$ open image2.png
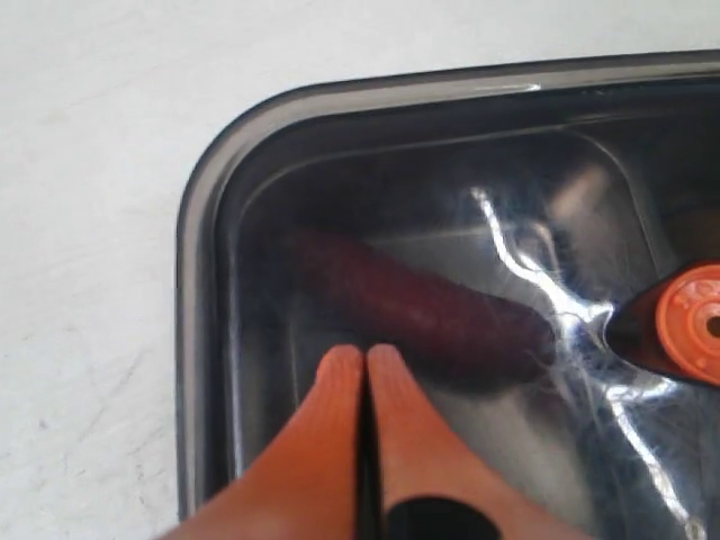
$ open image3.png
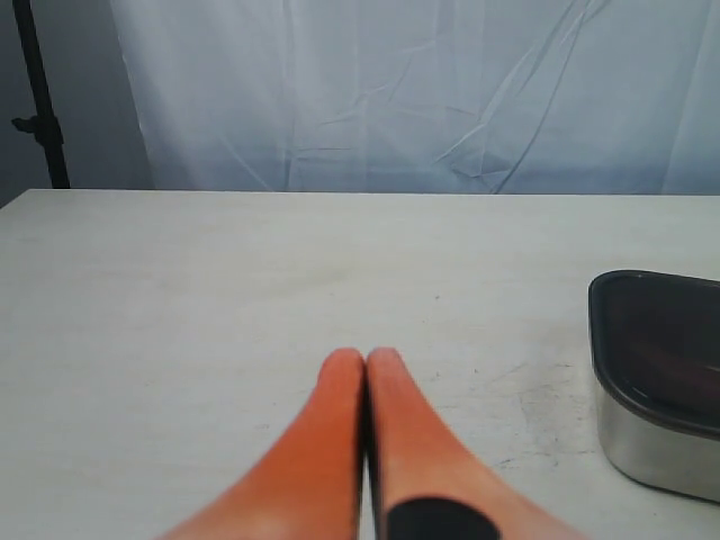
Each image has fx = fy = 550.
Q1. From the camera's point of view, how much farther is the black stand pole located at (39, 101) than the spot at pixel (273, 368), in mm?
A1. 306

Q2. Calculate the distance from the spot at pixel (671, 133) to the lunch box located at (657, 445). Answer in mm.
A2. 557

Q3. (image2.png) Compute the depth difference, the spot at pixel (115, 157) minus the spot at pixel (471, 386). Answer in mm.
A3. 41

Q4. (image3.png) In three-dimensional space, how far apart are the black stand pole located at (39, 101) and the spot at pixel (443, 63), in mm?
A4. 521

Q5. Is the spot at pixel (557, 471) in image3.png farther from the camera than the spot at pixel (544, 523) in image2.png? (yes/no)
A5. Yes

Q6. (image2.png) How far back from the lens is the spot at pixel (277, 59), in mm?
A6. 227

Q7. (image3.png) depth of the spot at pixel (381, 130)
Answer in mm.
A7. 743

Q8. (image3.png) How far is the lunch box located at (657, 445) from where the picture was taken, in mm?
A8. 300

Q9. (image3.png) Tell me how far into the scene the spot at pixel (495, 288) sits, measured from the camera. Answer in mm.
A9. 517

